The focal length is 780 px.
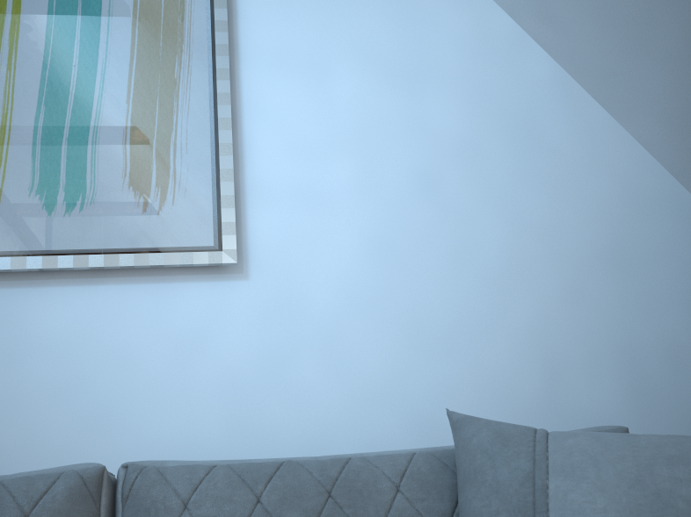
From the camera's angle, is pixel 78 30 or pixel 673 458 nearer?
pixel 673 458

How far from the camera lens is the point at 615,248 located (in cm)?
222

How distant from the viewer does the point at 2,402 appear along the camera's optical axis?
1827mm

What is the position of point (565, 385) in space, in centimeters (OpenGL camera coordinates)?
(59, -34, -209)

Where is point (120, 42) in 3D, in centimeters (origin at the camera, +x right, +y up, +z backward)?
(-60, 58, -206)

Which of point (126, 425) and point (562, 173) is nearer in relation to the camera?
point (126, 425)

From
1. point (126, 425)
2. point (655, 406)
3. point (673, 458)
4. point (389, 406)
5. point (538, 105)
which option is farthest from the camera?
point (538, 105)

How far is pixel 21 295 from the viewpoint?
1.89m

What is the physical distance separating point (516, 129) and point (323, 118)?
564 millimetres

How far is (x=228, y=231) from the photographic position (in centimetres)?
199

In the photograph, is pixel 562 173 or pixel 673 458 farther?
pixel 562 173

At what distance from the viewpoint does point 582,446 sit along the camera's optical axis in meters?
1.19

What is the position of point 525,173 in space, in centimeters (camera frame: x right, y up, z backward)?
(51, 24, -222)

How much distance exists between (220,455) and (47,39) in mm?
1164

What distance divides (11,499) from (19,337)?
728 millimetres

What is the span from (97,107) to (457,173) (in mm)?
987

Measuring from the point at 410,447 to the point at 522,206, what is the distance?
739 mm

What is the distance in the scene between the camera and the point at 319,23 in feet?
7.28

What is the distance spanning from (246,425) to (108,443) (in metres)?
0.33

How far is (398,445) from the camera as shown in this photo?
6.48ft

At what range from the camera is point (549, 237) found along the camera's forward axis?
219cm

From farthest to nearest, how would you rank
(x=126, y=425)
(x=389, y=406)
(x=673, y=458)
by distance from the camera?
(x=389, y=406), (x=126, y=425), (x=673, y=458)

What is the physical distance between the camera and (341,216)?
6.87 ft
